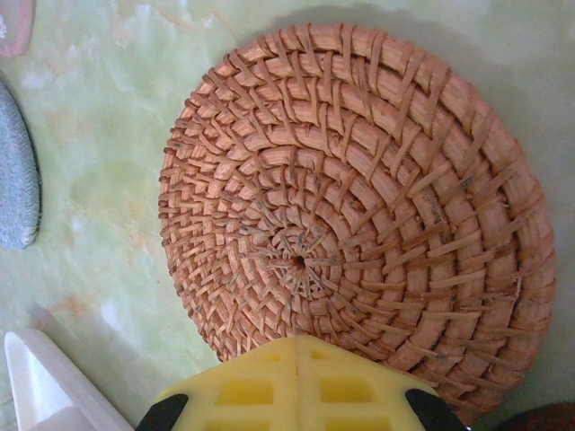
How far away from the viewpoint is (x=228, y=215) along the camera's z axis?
0.326ft

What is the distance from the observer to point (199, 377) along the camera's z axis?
0.07 m

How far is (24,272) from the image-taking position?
226mm

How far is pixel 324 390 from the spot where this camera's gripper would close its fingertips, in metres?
0.03

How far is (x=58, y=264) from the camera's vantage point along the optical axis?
191 millimetres

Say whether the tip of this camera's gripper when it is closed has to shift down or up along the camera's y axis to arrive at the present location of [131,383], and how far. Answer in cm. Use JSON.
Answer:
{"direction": "down", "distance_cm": 4.7}

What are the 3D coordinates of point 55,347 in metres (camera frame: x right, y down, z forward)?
(-0.146, 0.081, 0.215)

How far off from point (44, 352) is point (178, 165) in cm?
17.9

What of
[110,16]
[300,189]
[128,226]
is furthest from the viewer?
[128,226]

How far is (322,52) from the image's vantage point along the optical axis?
7.4 centimetres

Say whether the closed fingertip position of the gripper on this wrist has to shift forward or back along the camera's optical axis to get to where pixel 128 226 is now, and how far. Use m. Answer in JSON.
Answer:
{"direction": "forward", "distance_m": 0.048}

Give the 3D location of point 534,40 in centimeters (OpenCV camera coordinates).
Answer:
(4.0, -2.9, 5.7)

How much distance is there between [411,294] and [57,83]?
0.16m

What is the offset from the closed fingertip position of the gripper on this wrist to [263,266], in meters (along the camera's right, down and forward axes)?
(-0.009, -0.023, 0.003)

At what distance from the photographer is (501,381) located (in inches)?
2.62

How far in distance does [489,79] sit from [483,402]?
6.2 cm

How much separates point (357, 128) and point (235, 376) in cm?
5.6

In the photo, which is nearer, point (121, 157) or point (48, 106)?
point (121, 157)

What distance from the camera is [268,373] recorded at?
0.07 m

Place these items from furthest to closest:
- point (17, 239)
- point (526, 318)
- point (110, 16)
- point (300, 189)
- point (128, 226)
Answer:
1. point (17, 239)
2. point (128, 226)
3. point (110, 16)
4. point (300, 189)
5. point (526, 318)

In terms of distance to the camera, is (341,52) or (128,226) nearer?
(341,52)

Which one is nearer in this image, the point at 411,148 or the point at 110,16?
the point at 411,148

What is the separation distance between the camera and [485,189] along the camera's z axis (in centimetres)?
6.0

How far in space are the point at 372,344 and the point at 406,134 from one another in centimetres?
4.7

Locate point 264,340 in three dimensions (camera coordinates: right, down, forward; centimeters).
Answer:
(-0.7, 3.6, 10.0)

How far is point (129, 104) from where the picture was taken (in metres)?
0.12

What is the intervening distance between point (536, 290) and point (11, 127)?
21.9 cm
